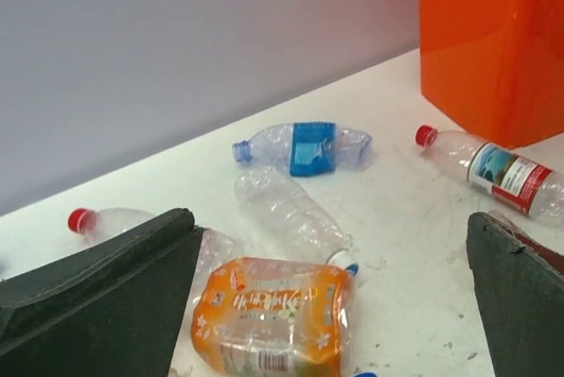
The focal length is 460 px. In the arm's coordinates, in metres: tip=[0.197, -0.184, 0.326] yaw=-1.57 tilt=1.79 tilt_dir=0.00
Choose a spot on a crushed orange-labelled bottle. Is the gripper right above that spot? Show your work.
Crushed orange-labelled bottle: at (275, 319)
Going straight down, the gripper lands: below the image
Gap right in the image ≈ -0.070 m
Gap up in the image ≈ 0.135 m
Image right, in the arm's axes = (cos(yaw), sin(yaw)) = (cos(-1.57), sin(-1.57)) = (0.001, -1.000)
Image up, in the arm's axes = (-sin(yaw), cos(yaw)) = (1.000, 0.001)
Move = gap right × image right + gap up × image up = -0.070 × (0.001, -1.000) + 0.135 × (1.000, 0.001) = (0.135, 0.070) m
New position = tip + move = (0.197, -0.184) + (0.135, 0.070) = (0.332, -0.114) m
Length of the move = √(0.135² + 0.070²) = 0.152 m
Lined up (within 0.02 m)? 0.152 ≥ 0.02, so no
